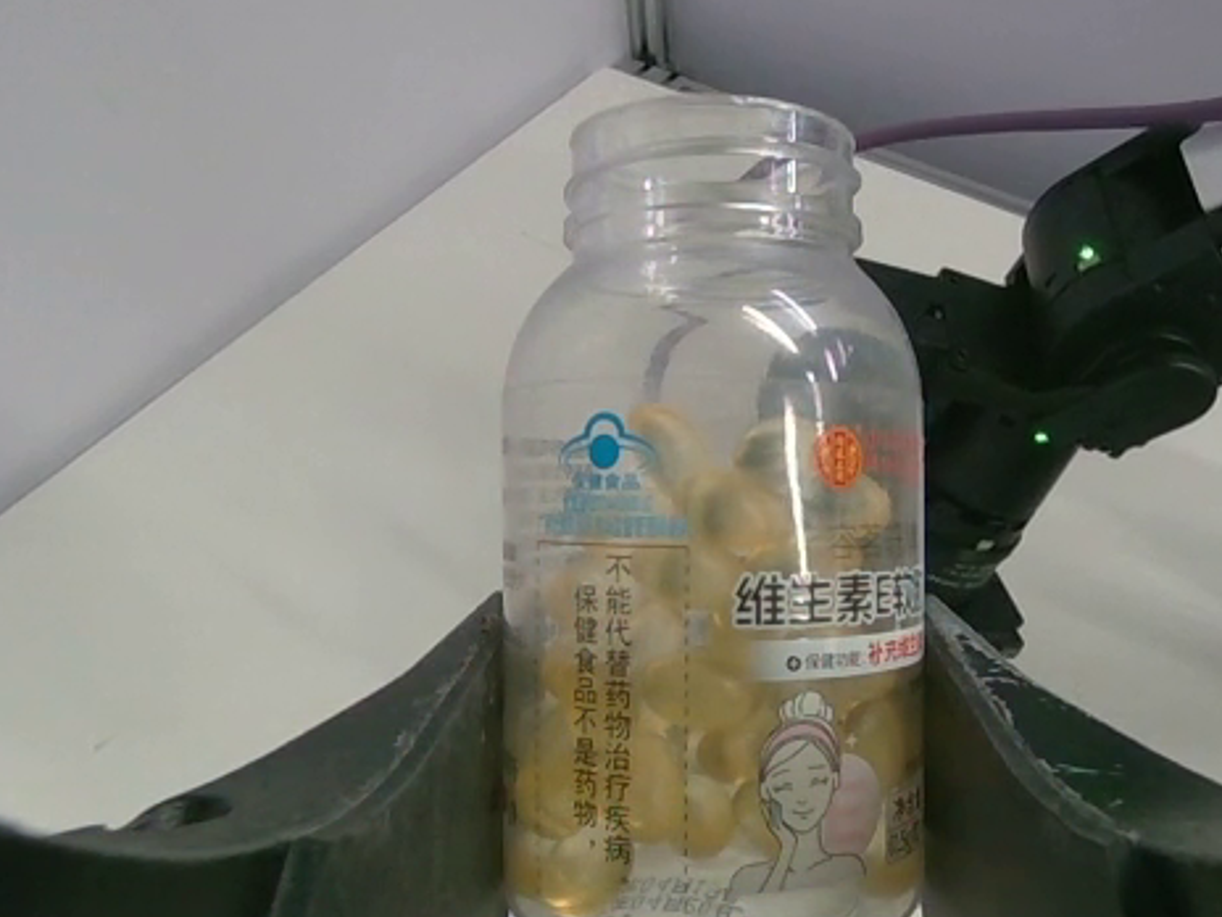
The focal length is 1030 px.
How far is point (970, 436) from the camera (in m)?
0.356
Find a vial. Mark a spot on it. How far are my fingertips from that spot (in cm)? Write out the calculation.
Where the fingertips would meet: at (725, 618), depth ≈ 14.9 cm
Vial: at (715, 401), depth ≈ 11.0 cm
Ahead = object depth - fingertip depth = 11.0 - 14.9 = -3.9 cm
Right of the fingertips ≈ -0.1 cm
Down from the fingertips ≈ -2.8 cm
Distance = √(ahead² + right² + down²) = √((-3.9)² + (-0.1)² + (-2.8)²) = 4.8 cm
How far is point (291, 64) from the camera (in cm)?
65.3
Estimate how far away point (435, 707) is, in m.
0.104
